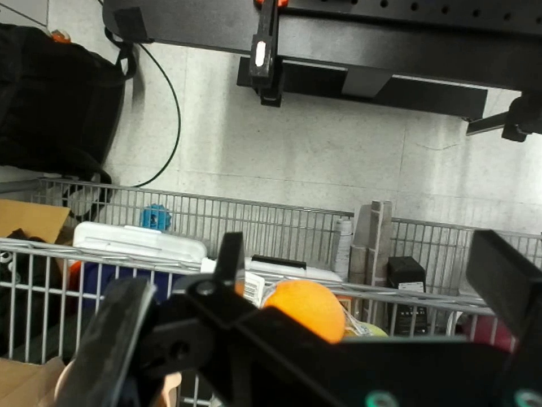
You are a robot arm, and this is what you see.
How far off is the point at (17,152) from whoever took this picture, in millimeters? 861 millimeters
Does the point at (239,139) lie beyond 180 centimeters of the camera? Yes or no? no
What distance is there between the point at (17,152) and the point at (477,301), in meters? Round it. 0.87 meters
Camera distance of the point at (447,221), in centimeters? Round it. 110 centimeters
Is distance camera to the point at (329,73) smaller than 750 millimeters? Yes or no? no
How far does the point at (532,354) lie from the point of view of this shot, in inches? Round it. 3 inches
